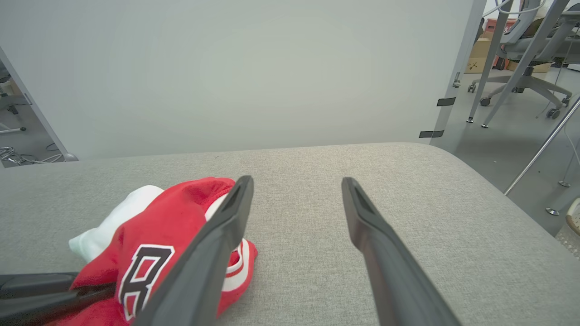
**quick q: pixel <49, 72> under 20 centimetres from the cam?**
Nope.

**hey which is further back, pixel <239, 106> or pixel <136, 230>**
Pixel <239, 106>.

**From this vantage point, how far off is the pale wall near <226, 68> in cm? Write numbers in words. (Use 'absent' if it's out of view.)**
Fifty-five centimetres.

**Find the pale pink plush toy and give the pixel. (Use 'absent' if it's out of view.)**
absent

